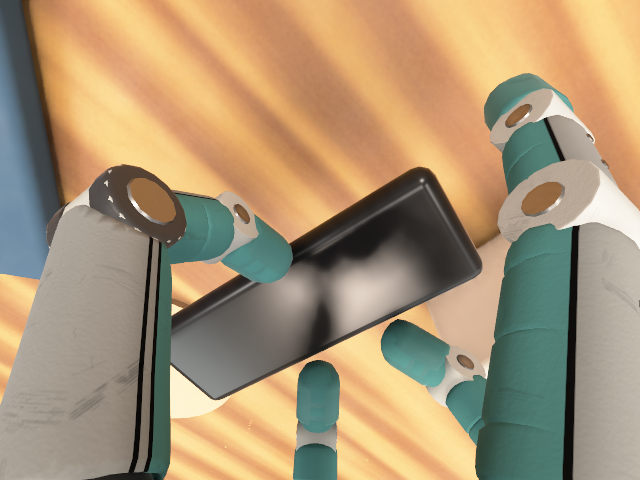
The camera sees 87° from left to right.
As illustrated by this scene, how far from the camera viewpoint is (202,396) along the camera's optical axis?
0.30m

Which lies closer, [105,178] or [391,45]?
[105,178]

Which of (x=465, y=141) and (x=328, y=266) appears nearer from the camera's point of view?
(x=328, y=266)

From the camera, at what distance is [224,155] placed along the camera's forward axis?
8.20 inches

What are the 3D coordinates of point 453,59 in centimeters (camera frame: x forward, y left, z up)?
(18.1, -7.2, 9.7)

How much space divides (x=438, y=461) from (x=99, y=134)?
411mm

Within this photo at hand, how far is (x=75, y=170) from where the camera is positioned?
0.707 ft

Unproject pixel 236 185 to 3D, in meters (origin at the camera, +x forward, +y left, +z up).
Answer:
(0.217, 0.054, 0.035)

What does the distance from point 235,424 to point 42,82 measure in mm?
311

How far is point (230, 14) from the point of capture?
0.17 m

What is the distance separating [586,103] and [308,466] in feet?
0.76

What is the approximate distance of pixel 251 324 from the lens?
138mm

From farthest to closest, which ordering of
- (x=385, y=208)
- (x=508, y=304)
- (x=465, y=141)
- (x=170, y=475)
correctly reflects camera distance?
(x=170, y=475)
(x=465, y=141)
(x=385, y=208)
(x=508, y=304)

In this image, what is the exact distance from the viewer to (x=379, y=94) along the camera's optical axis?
190 mm

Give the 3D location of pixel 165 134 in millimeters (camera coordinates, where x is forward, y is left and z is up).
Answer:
(203, 93, 64)

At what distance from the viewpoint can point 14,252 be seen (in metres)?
0.21

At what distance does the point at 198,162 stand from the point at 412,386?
0.825 ft

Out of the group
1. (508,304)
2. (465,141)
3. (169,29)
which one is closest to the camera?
(508,304)

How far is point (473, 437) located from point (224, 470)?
34.9cm

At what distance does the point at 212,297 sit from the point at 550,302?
118 mm

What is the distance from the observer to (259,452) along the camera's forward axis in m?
0.35

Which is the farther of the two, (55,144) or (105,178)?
(55,144)

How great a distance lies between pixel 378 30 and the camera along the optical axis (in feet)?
0.58
